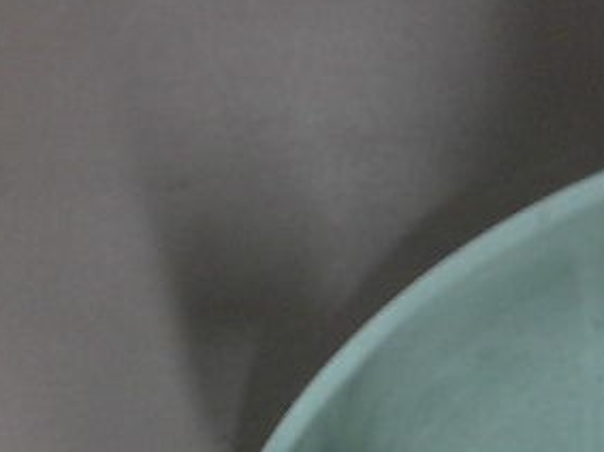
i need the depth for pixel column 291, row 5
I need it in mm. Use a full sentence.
Pixel column 291, row 5 is at a depth of 143 millimetres.
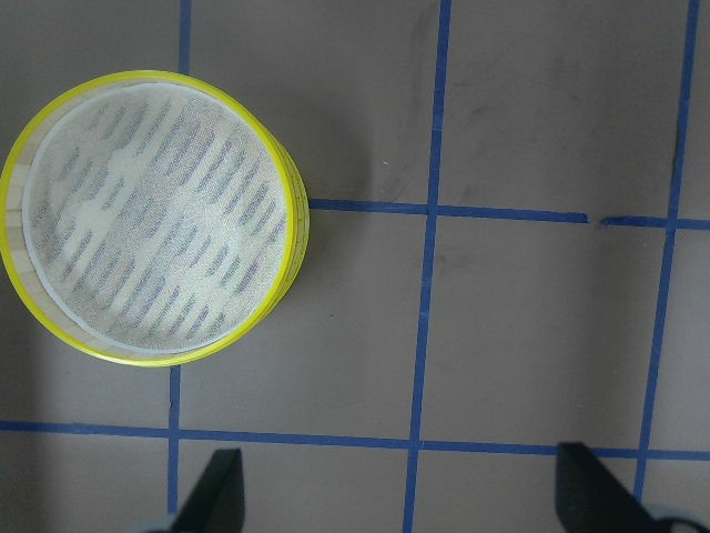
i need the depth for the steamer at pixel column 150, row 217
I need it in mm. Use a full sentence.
The steamer at pixel column 150, row 217 is at a depth of 407 millimetres.
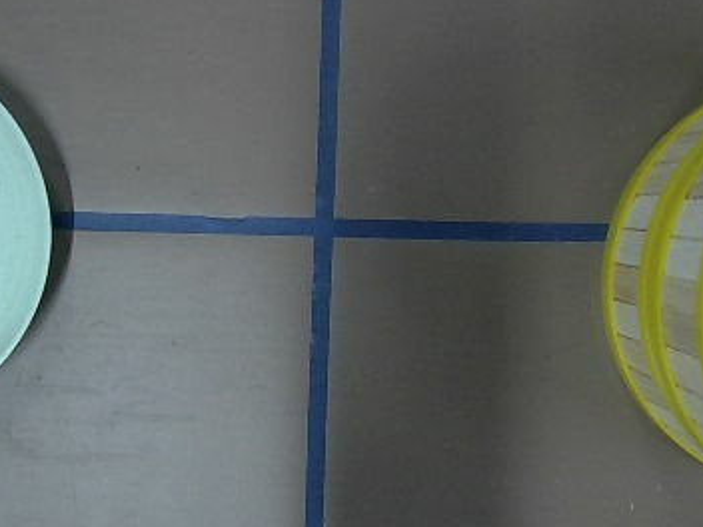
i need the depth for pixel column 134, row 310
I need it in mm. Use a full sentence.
Pixel column 134, row 310 is at a depth of 489 millimetres.
